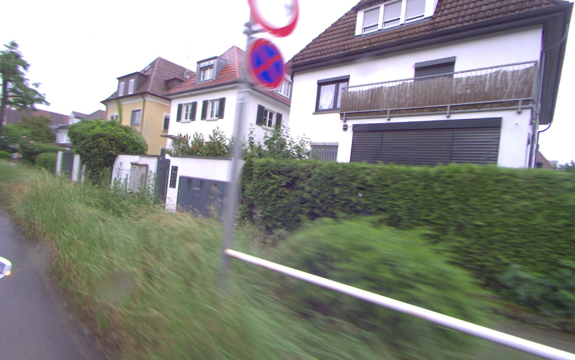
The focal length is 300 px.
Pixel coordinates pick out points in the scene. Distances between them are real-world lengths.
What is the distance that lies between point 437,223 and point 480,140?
4.94 meters

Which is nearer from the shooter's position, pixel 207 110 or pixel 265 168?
pixel 265 168

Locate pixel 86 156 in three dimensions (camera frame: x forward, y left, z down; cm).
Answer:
(1501, 1029, -152)

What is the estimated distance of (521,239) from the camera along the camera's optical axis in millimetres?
4150

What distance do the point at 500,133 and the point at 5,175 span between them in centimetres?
1523

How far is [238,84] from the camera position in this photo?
2323 mm

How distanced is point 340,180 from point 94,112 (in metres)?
56.6

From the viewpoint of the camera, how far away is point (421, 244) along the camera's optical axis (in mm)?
4812

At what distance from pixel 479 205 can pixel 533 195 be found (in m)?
0.67

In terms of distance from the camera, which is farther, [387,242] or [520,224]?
[387,242]

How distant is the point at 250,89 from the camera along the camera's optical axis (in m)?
2.41

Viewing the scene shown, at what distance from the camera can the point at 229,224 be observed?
26.5 feet

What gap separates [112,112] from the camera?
3178cm

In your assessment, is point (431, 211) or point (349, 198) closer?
point (431, 211)

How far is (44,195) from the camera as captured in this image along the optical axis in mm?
5102

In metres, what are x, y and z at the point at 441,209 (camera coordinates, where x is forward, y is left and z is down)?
(4.67, -2.42, 0.32)

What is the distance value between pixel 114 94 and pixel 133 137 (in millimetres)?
23238

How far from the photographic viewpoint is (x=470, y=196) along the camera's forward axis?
447 centimetres

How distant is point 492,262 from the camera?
14.1 ft

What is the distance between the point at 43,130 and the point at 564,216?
75.4 metres

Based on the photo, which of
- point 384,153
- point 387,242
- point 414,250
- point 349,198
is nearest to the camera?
point 414,250

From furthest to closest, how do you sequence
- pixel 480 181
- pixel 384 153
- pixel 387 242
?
pixel 384 153
pixel 387 242
pixel 480 181

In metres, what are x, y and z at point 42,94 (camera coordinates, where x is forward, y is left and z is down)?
(24.24, 20.19, -7.33)
